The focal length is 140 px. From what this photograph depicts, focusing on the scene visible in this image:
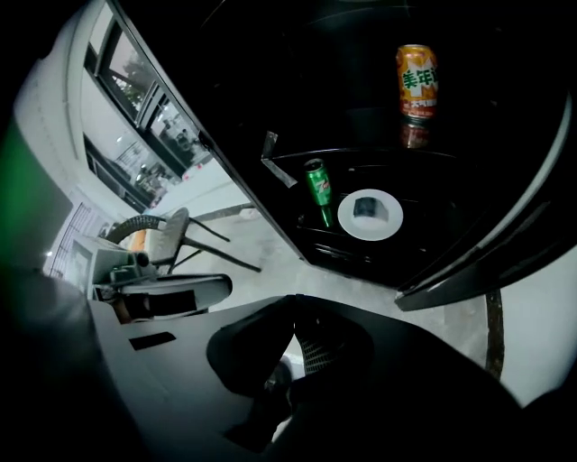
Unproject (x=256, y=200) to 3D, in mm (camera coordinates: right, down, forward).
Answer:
(-72, -57, 244)

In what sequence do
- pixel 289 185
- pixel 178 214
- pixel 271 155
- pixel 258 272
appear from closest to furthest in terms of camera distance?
pixel 271 155 < pixel 289 185 < pixel 178 214 < pixel 258 272

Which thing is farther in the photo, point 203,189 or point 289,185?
point 203,189

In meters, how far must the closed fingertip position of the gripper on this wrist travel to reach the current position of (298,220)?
0.269

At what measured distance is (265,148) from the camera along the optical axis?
0.206m

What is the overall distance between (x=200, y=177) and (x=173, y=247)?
668 millimetres

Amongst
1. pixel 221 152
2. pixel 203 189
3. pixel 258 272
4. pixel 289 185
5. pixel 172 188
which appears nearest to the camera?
pixel 221 152

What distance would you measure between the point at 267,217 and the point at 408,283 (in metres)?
0.400

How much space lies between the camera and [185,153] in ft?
3.122

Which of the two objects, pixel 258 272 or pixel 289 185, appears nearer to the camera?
pixel 289 185

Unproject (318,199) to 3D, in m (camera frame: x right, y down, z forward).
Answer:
(0.062, -0.082, 0.348)

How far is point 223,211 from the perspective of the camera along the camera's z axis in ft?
3.190

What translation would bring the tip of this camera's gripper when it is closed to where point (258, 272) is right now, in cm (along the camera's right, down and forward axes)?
(-17.6, 15.5, 54.2)

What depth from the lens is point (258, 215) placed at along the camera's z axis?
854 millimetres

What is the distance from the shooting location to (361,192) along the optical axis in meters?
0.322

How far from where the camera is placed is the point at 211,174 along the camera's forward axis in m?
0.721

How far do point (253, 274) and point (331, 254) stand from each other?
40.3 cm

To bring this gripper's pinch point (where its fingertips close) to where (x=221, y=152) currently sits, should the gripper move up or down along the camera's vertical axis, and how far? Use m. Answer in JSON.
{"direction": "up", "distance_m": 0.163}

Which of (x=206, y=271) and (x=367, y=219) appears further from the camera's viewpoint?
(x=206, y=271)

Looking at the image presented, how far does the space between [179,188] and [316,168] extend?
1.263m

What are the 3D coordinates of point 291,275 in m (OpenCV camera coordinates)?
(-0.015, 0.193, 0.575)

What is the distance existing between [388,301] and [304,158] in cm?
51.3

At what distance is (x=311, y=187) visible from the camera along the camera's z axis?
1.037 ft

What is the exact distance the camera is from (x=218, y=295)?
4.02 inches

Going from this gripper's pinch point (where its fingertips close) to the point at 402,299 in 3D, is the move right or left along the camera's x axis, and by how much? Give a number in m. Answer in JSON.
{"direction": "right", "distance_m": 0.313}

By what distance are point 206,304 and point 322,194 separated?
0.314 metres

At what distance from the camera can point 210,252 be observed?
0.435 metres
